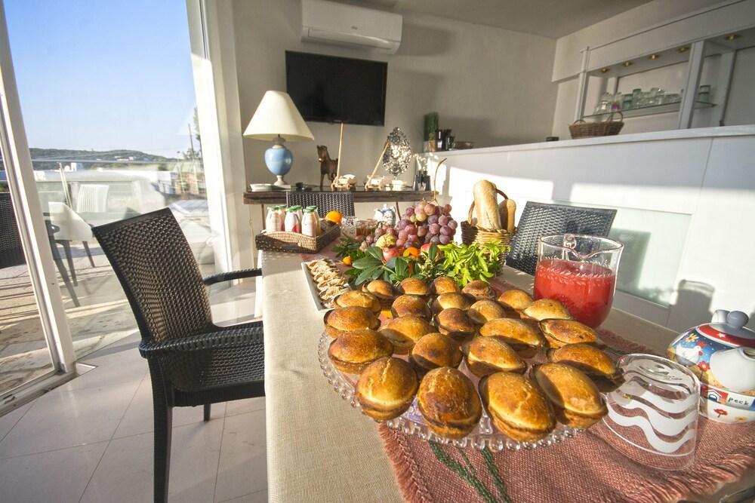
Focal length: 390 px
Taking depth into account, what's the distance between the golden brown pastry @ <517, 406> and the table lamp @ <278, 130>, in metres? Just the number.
2.178
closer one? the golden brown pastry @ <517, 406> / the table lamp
golden brown pastry
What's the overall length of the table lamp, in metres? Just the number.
0.561
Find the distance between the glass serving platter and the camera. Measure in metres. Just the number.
0.399
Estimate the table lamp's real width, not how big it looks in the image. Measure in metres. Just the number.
0.383
